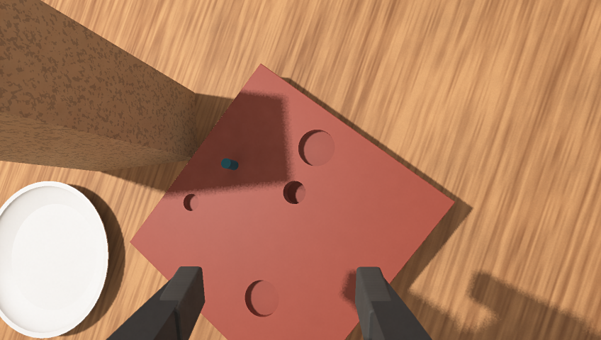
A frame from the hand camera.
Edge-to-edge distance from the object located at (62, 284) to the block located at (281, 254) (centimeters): 3 centimetres
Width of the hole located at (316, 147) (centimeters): 3 centimetres
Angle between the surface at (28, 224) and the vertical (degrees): 90 deg
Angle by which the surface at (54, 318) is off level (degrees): 23 deg
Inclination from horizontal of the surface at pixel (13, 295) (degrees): 22 deg
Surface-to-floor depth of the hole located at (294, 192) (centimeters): 1 centimetre
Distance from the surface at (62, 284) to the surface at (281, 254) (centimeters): 22 centimetres
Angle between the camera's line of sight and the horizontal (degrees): 76 deg
